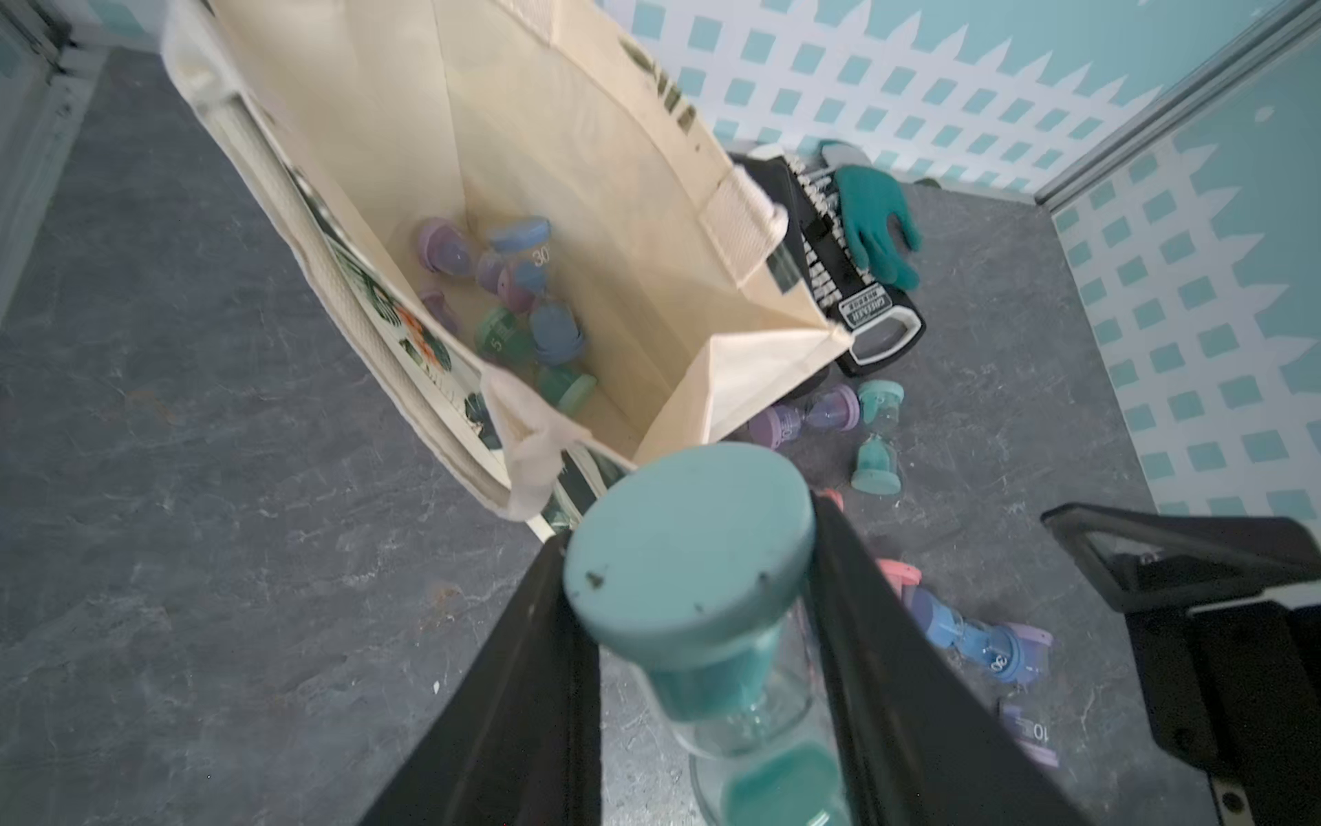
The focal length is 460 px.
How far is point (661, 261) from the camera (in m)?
0.257
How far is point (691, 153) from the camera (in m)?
0.214
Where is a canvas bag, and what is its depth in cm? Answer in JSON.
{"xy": [484, 113], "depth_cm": 28.5}
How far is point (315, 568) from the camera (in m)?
0.325
